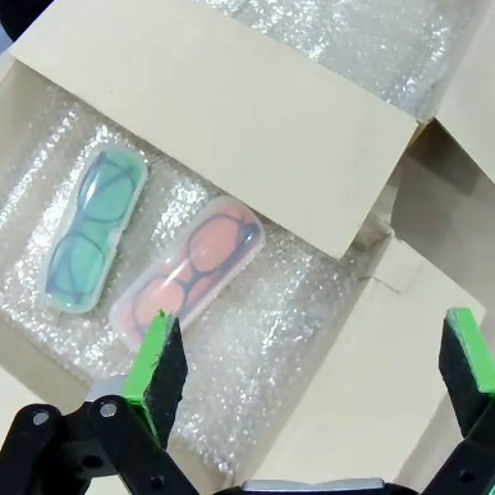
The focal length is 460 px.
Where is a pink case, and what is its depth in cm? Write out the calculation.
Position in the image: (224, 235)
Edge pixels: (163, 253), (212, 299)
Span in the image = √((212 − 163)² + (299 − 253)²) = 67 px
Actual span ≈ 6.3 cm
Distance from the camera = focal length × actual span ÷ span in the image = 460 × 6.3 ÷ 67 = 43.3 cm
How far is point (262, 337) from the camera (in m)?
0.407
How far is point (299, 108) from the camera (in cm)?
36.0
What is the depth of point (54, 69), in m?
0.353
